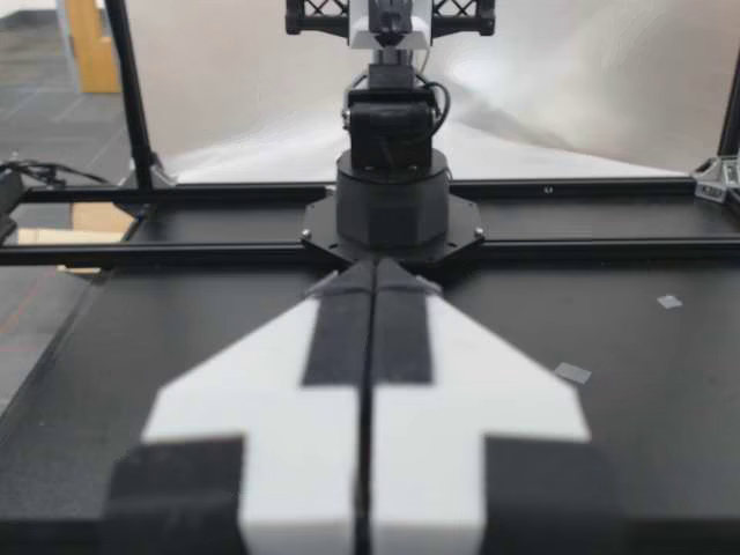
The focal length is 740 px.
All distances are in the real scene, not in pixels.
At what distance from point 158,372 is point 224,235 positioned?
0.274 metres

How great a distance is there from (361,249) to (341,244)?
0.024m

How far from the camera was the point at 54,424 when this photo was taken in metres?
0.578

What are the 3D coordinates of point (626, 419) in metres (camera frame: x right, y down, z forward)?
(0.200, 0.101, 0.567)

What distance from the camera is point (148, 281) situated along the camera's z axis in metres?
0.782

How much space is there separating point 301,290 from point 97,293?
0.699 feet

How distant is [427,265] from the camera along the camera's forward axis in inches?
28.42

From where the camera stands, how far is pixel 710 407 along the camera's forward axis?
22.74 inches

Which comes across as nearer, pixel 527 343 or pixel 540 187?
pixel 527 343

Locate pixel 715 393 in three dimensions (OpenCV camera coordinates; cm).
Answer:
(28.1, 8.5, 59.2)

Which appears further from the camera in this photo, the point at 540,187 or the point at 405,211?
the point at 540,187

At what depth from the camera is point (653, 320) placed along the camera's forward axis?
0.691m

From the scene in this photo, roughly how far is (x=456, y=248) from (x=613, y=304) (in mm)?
163

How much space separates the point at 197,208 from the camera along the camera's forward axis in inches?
37.59

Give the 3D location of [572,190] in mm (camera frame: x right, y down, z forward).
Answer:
(270, -128, 964)

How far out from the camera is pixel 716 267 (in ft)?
2.559

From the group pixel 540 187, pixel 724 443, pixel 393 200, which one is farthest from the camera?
pixel 540 187

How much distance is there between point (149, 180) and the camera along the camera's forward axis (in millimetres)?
973

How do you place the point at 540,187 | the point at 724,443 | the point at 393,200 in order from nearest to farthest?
the point at 724,443 < the point at 393,200 < the point at 540,187

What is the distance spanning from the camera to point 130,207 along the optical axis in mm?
976

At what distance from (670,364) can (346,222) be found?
1.075ft

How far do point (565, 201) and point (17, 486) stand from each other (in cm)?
70.7
